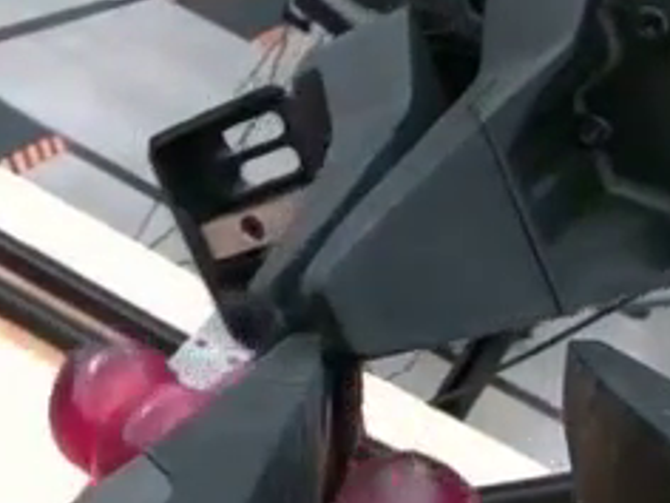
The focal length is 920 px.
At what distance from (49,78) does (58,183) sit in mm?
638

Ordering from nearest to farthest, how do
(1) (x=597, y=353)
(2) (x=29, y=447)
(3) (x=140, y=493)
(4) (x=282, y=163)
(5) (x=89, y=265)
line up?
(3) (x=140, y=493) < (1) (x=597, y=353) < (4) (x=282, y=163) < (2) (x=29, y=447) < (5) (x=89, y=265)

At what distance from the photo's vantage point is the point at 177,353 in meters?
0.74

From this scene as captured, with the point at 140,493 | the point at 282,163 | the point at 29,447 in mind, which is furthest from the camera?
the point at 29,447

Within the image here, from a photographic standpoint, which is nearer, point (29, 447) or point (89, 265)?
point (29, 447)

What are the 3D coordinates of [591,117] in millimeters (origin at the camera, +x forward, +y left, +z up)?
(141, -40, 21)

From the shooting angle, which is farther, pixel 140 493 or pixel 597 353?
pixel 597 353

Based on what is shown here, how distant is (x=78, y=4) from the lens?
11.820 feet

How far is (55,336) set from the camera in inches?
28.39

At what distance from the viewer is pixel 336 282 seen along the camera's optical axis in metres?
0.11

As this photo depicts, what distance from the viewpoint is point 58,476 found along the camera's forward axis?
24.51 inches

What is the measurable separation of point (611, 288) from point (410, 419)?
2.339 ft

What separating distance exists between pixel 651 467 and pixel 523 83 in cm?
6.5

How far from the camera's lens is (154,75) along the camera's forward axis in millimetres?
3346

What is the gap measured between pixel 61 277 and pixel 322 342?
27.24 inches

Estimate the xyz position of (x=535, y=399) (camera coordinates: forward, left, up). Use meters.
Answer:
(2.737, -0.596, -0.439)

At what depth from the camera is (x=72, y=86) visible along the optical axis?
3.02m

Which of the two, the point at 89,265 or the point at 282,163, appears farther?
the point at 89,265

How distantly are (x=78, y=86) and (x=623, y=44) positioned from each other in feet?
10.09

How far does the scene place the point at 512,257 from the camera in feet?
0.41

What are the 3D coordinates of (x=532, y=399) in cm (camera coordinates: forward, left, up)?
(273.7, -58.8, -43.8)

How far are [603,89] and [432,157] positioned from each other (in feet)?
0.12

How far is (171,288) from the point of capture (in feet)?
2.77
